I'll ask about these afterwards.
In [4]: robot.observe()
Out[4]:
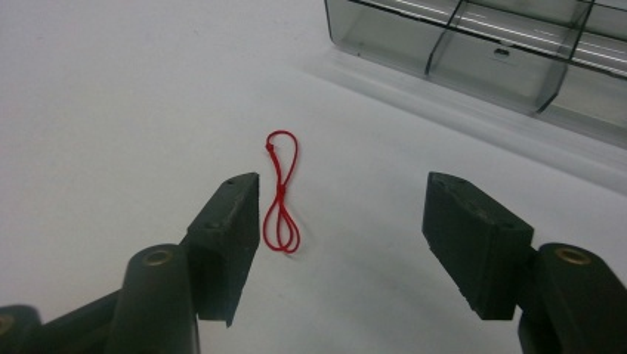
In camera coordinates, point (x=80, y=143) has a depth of 20.4 centimeters.
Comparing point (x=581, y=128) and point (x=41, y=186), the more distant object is point (x=41, y=186).
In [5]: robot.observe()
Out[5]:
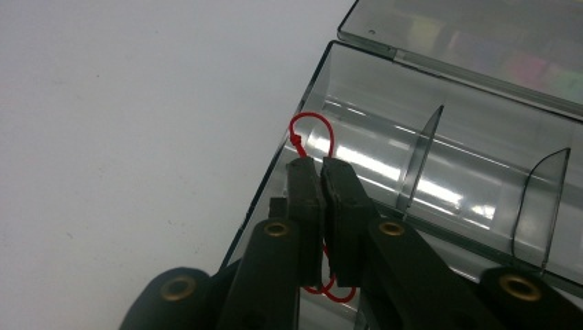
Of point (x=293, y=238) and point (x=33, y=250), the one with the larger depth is point (x=33, y=250).
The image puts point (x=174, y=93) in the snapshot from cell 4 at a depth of 20.9 centimeters.
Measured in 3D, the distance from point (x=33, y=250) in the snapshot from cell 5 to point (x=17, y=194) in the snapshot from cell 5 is 3.8 centimeters.
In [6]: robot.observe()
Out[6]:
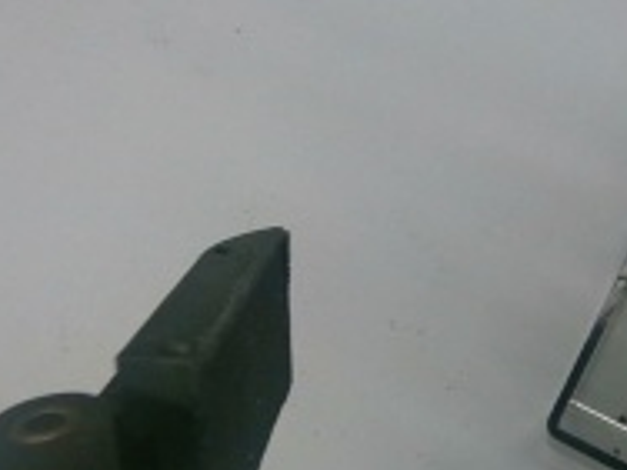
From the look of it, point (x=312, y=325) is 20.2 centimeters from the camera.
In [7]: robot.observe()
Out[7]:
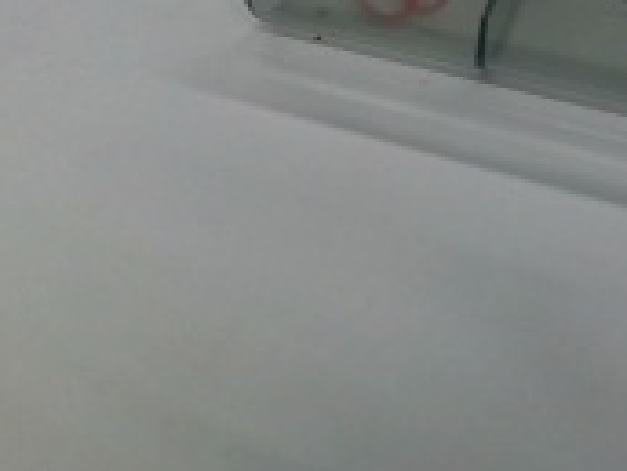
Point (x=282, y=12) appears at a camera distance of 20.3 centimeters.
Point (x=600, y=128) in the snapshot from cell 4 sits 15.4 centimeters from the camera.
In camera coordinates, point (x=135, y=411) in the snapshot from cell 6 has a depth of 7.2 centimeters.
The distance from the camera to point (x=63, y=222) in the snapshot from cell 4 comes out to 18.2 centimeters.
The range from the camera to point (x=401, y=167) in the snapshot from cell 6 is 21.3 centimeters.
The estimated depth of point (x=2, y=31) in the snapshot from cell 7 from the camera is 23.0 centimeters.
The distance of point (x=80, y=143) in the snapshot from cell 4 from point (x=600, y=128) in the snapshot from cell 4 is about 29.2 centimeters.
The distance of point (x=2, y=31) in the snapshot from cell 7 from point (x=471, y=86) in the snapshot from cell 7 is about 13.8 centimeters.
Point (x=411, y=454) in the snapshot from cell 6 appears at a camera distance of 18.1 centimeters.
